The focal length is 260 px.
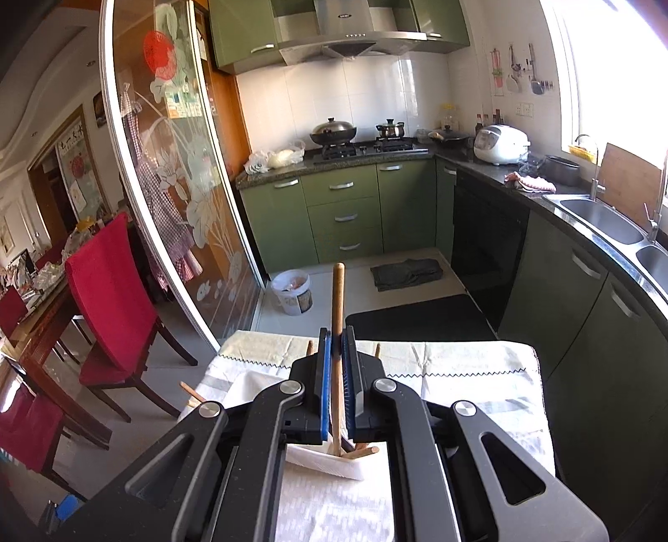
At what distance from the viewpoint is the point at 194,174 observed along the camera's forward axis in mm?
1024

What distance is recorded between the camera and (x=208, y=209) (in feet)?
3.78

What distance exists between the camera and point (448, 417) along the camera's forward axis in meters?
0.07

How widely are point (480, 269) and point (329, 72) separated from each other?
1.75 metres

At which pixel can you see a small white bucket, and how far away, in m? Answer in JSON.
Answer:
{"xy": [294, 292], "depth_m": 1.497}

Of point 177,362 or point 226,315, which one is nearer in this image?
point 226,315

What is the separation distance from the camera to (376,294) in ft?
5.36

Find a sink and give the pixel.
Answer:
(601, 217)

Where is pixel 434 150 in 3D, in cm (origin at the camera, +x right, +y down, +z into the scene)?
(68.0, -82.7, 145.8)

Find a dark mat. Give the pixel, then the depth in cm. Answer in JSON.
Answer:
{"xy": [407, 273], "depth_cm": 172.1}

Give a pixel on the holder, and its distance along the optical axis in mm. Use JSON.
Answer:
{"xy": [326, 461], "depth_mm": 178}

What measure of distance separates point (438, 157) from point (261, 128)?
1351 mm

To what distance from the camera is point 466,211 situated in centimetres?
120.4

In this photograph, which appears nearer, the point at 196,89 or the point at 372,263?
the point at 196,89

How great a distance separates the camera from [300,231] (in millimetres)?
1713

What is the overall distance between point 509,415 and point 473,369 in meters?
0.10

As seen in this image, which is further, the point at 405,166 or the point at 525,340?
the point at 405,166

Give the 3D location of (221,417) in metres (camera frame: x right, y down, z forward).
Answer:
(-0.032, 0.042, 0.062)

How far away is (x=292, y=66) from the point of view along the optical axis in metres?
1.48

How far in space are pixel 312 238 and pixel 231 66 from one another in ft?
4.61

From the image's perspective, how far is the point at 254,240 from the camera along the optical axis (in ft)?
5.87
